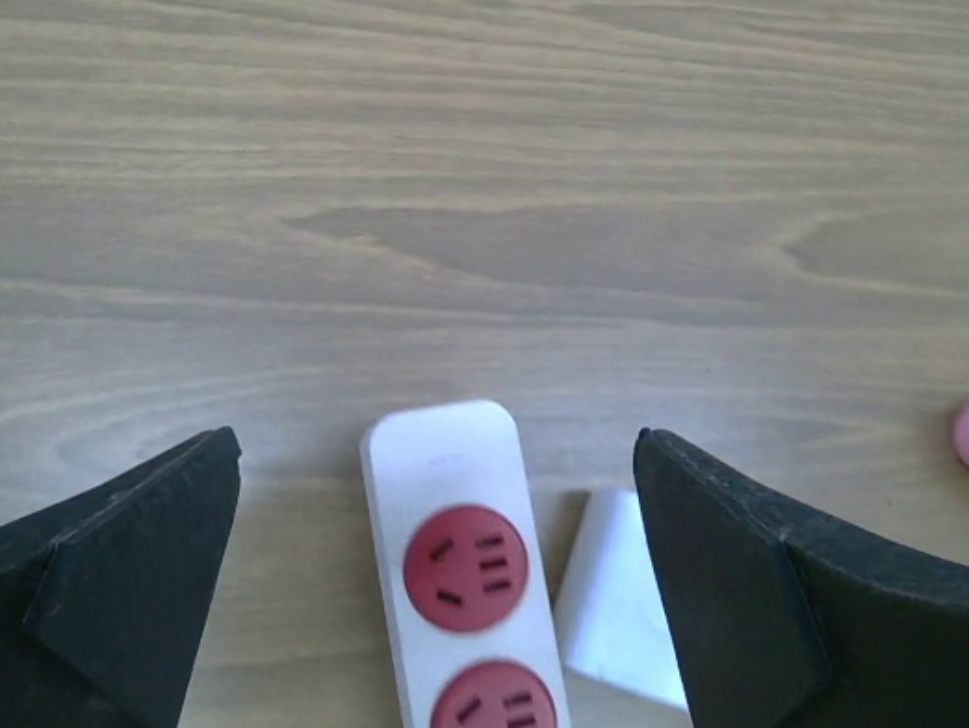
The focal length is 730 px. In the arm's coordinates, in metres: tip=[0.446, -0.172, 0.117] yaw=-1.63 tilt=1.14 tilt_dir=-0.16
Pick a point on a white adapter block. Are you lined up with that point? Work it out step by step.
White adapter block: at (433, 457)
Where the gripper would land if it went straight down: (399, 472)
Offset right in the picture ≈ 0.010 m
Offset up in the picture ≈ 0.005 m
Picture right, in the arm's axes = (cos(yaw), sin(yaw)) = (cos(-1.63), sin(-1.63)) = (-0.059, -0.998)
Picture up, in the arm's axes = (-sin(yaw), cos(yaw)) = (0.998, -0.059)
Move = offset right × picture right + offset up × picture up = 0.010 × (-0.059, -0.998) + 0.005 × (0.998, -0.059) = (0.004, -0.010) m
Target = tip + move = (0.446, -0.172) + (0.004, -0.010) = (0.450, -0.182) m
Length of the move = √(0.004² + (-0.010)²) = 0.011 m
Lined up (within 0.02 m)? 0.011 < 0.02, so yes
